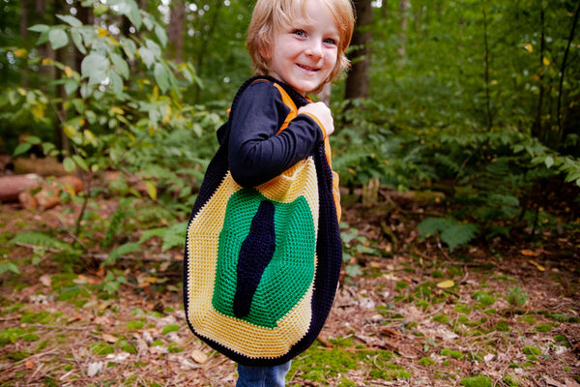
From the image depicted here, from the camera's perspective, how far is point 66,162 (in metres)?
2.72

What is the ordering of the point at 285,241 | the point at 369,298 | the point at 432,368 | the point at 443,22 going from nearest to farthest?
the point at 285,241, the point at 432,368, the point at 369,298, the point at 443,22

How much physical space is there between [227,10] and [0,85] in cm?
683

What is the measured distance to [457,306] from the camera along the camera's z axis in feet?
8.57

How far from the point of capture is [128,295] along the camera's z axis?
113 inches

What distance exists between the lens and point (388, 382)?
1936mm

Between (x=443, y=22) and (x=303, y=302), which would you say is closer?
(x=303, y=302)

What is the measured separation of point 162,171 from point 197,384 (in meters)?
2.15

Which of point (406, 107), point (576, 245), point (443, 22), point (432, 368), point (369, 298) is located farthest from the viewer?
point (406, 107)

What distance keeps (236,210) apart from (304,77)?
1.76ft

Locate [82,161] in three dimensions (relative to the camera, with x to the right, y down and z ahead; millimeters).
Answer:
(-1654, -258, 2795)

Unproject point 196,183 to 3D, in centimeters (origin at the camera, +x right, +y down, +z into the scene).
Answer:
(-101, -11, 379)

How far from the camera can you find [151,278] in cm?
310

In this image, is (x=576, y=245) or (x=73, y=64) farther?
(x=73, y=64)

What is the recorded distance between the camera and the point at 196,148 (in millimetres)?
4586

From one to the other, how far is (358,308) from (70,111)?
18.1 ft

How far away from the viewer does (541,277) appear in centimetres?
290

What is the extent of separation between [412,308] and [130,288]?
7.55 ft

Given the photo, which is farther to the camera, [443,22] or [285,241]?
[443,22]

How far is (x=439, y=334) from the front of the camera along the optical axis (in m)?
2.35

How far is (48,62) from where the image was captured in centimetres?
241

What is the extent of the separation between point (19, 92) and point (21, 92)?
0.06 meters

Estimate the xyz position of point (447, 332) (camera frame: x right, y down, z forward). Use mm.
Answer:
(1061, 937, 2367)
